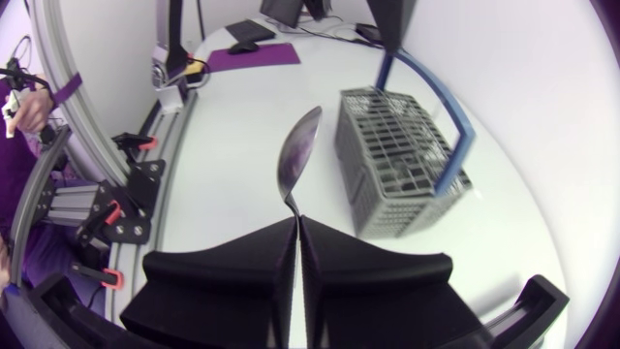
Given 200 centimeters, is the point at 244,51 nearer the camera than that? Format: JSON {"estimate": true}
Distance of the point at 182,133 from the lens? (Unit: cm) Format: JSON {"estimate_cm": 42.5}
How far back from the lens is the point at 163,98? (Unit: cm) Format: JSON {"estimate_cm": 42.5}
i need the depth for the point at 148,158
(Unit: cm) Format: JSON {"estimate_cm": 34.6}
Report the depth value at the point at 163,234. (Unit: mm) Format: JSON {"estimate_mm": 292}
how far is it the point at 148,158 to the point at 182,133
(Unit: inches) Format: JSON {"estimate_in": 4.0}
